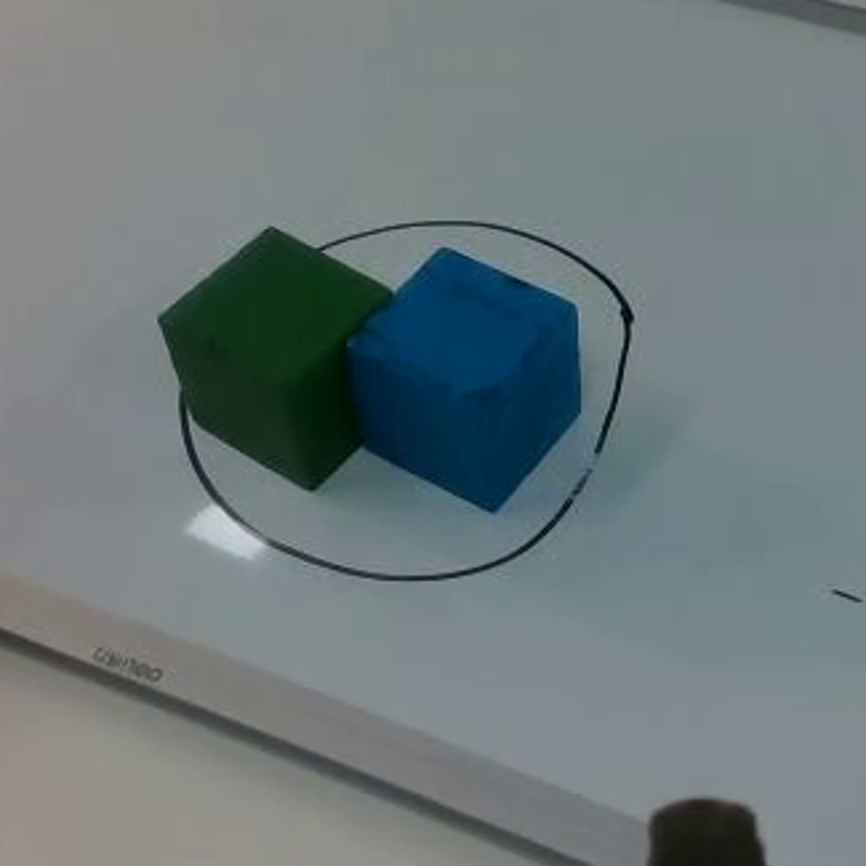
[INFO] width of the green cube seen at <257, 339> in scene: 5.7 cm
